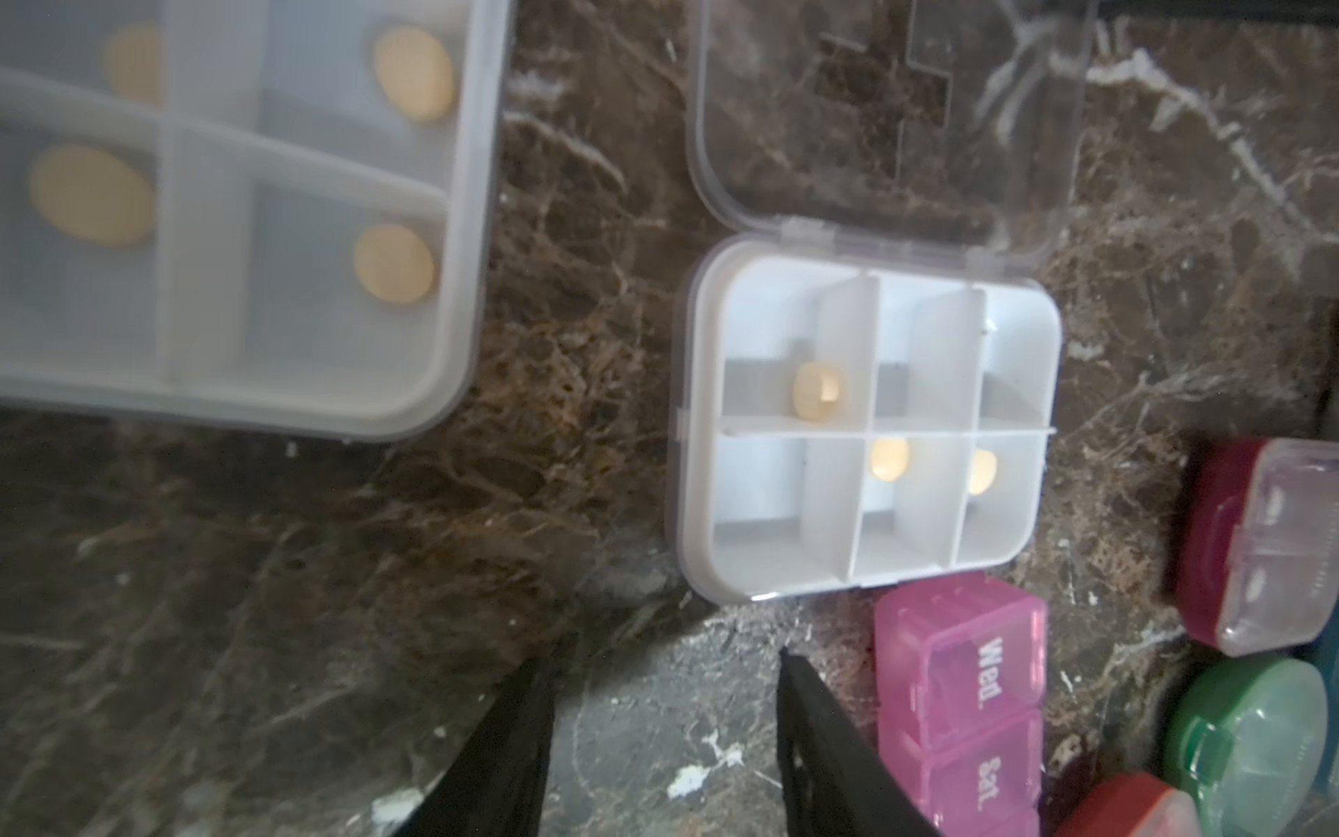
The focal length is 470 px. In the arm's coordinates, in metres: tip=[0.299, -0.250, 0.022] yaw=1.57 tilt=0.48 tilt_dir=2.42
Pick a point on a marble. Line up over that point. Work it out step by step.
Marble: pixel (272, 605)
Where the gripper would land: (647, 651)
Error right in the image: about -0.068 m
Error up in the image: about 0.022 m
Image right, in the arm's axes = (cos(yaw), sin(yaw)) = (cos(1.57), sin(1.57)) = (0.001, 1.000)
Image up, in the arm's axes = (-sin(yaw), cos(yaw)) = (-1.000, 0.001)
Move = error right * image right + error up * image up = -0.068 * (0.001, 1.000) + 0.022 * (-1.000, 0.001) = (-0.022, -0.068) m
Target = tip + move = (0.299, -0.250) + (-0.022, -0.068) = (0.277, -0.318) m
Distance to move = sqrt((-0.022)^2 + (-0.068)^2) = 0.071 m
Lined up before moving (within 0.02 m)? 0.071 >= 0.02, so no
